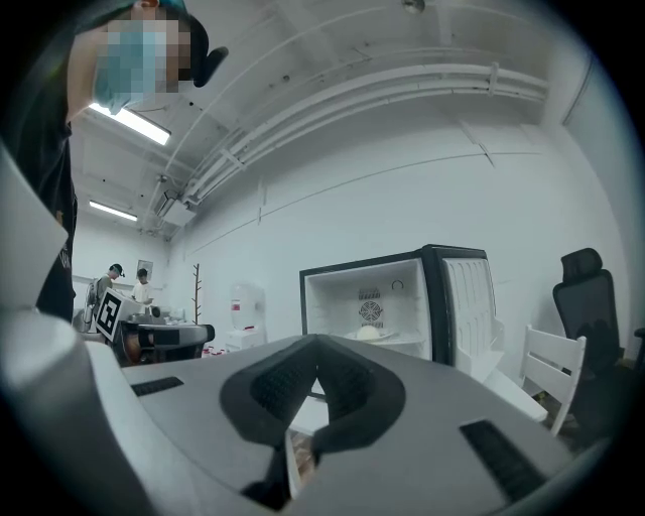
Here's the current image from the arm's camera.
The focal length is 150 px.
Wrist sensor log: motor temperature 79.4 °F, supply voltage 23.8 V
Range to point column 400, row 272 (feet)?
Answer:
1.7
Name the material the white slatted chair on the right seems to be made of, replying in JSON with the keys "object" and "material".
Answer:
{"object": "white slatted chair", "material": "painted wood"}
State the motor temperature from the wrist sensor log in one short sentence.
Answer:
The motor temperature is 79.4 °F.
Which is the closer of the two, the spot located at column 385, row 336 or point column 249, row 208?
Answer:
spot located at column 385, row 336
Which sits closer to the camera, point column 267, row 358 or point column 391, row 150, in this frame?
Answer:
point column 267, row 358
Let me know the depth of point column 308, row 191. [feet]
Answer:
4.8
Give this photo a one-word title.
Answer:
Workshop
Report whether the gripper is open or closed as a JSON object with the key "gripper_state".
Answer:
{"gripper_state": "open"}
